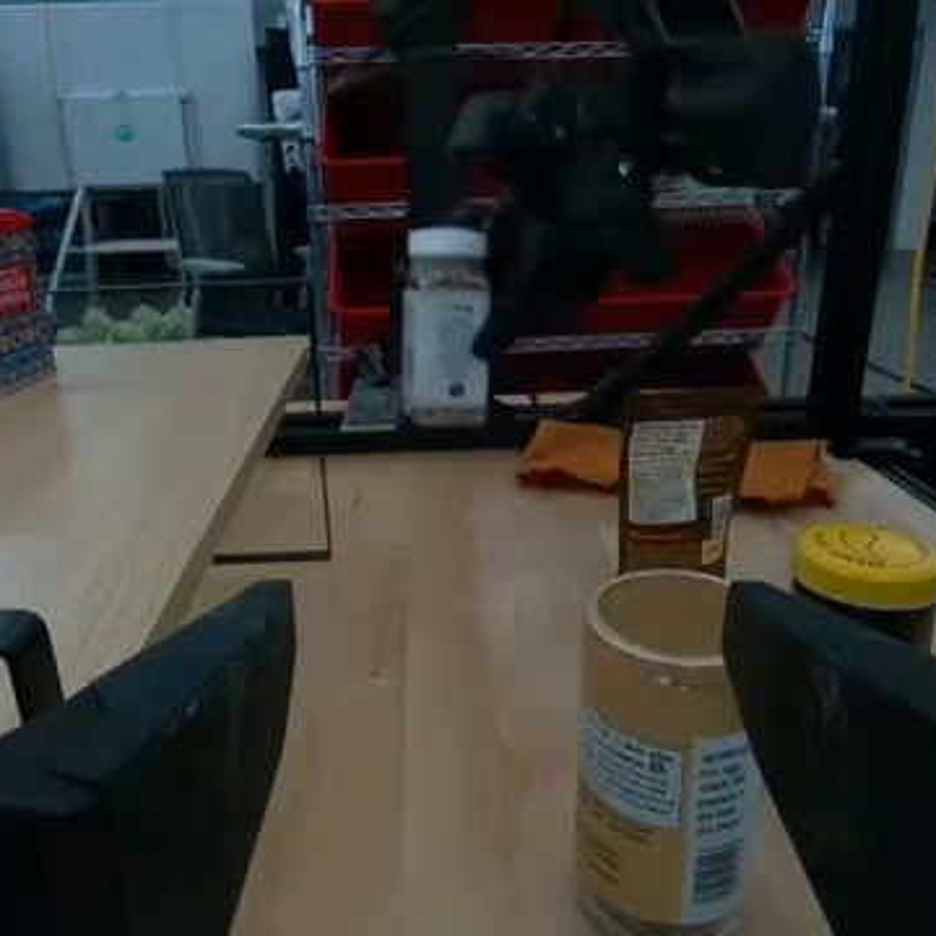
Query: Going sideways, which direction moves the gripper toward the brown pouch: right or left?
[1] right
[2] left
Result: 1
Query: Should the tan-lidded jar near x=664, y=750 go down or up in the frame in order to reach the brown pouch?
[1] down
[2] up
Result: 2
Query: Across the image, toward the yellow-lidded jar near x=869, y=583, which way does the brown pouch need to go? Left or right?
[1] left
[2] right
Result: 2
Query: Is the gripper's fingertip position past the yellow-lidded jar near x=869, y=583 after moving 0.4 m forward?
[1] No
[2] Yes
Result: 2
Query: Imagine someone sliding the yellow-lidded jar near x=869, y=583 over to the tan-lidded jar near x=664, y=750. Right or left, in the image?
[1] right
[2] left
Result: 2
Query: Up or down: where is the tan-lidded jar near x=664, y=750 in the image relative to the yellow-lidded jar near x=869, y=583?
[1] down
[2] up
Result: 1
